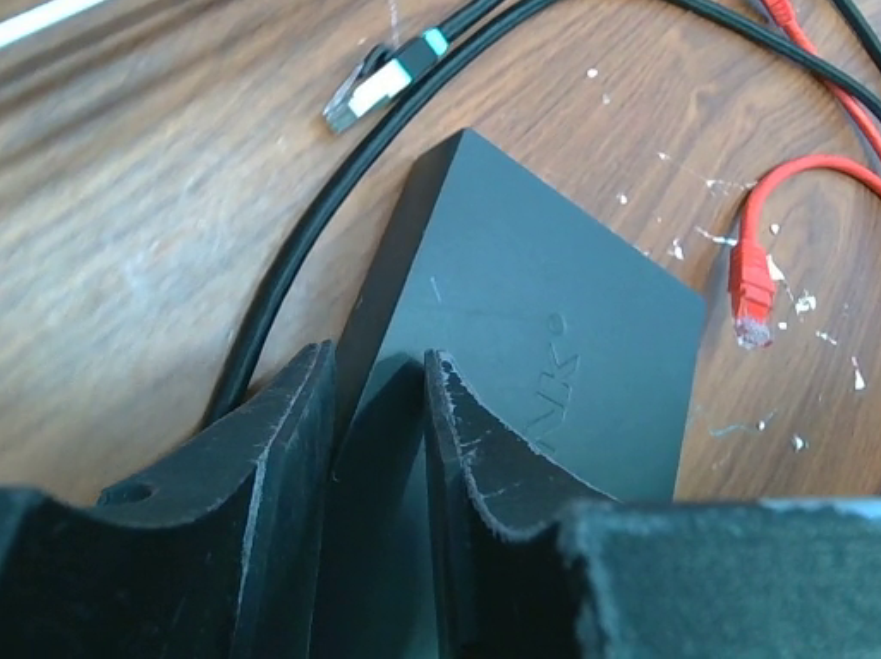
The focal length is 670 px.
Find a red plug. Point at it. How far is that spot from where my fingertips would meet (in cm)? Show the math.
Where the fingertips would meet: at (379, 363), depth ~ 14.8 cm
Red plug: at (751, 277), depth ~ 24.5 cm
Forward = object depth - fingertip depth = 24.5 - 14.8 = 9.7 cm
Right of the fingertips ~ 13.1 cm
Down from the fingertips ~ -1.5 cm
Straight-line distance = sqrt(forward**2 + right**2 + down**2) = sqrt(9.7**2 + 13.1**2 + (-1.5)**2) = 16.4 cm
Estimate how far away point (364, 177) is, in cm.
18.5
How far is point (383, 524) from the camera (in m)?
0.14
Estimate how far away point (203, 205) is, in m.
0.16
